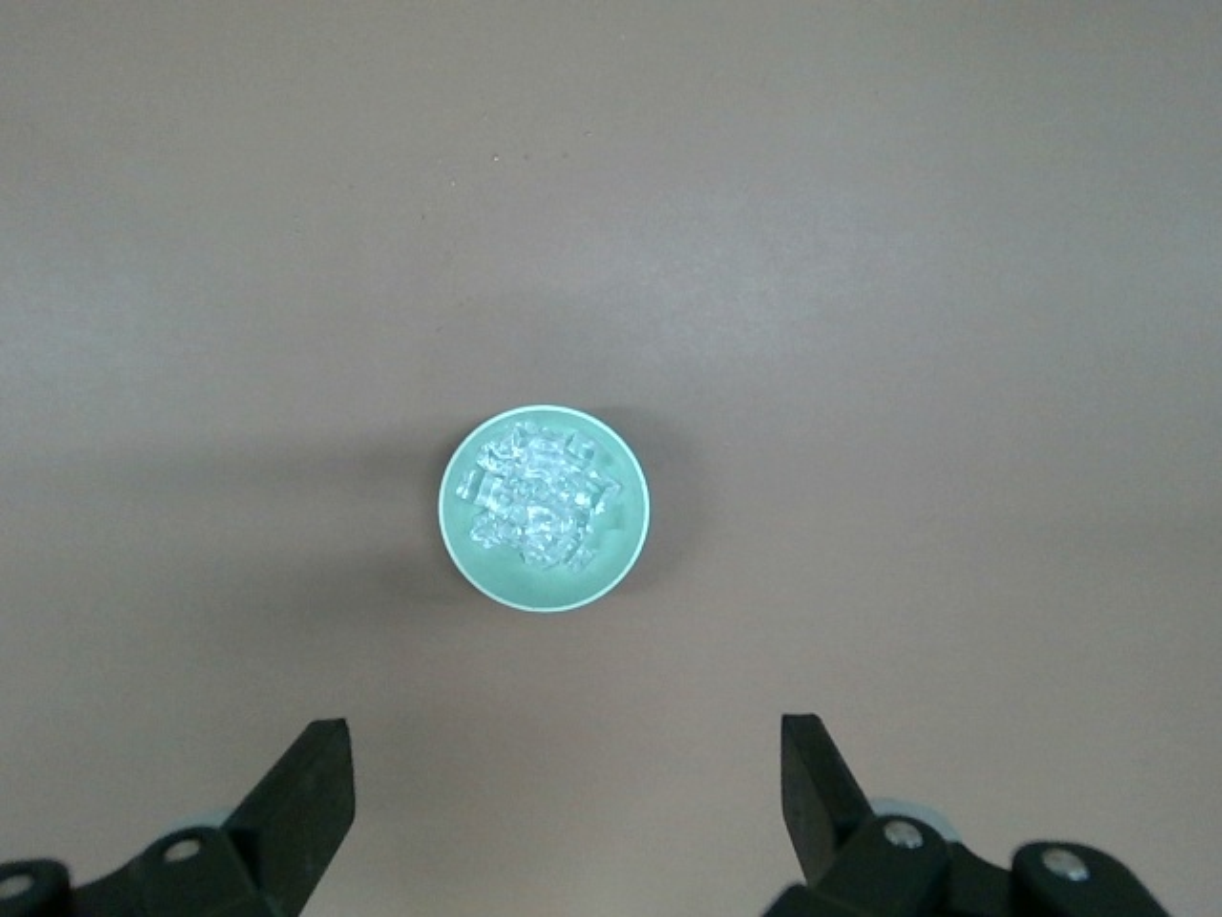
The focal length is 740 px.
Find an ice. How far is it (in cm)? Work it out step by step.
Position in the image: (537, 486)
Edge pixels: (473, 467), (598, 517)
Apparent span = √((598 - 473)² + (517 - 467)²) = 135 px
Real span ≈ 9.0 cm
Depth = focal length × real span / apparent span = 740 × 9.0 / 135 = 49.3 cm
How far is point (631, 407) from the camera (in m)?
0.519
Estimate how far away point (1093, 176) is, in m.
0.505
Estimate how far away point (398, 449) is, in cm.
51.9
